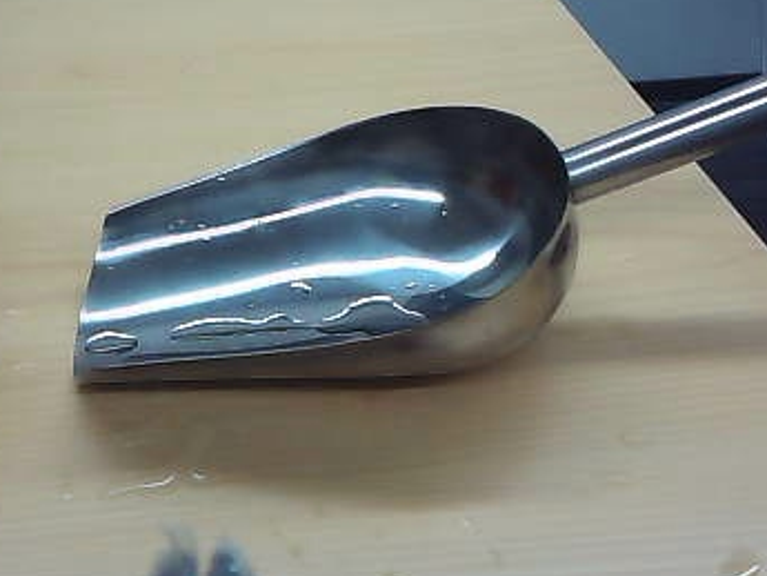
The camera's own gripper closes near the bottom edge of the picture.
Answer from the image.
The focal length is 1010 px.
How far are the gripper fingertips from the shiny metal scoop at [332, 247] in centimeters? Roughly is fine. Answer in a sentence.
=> Distance is 26 cm.
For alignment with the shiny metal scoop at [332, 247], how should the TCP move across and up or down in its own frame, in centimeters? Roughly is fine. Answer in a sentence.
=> Go 2 cm right and 13 cm down.
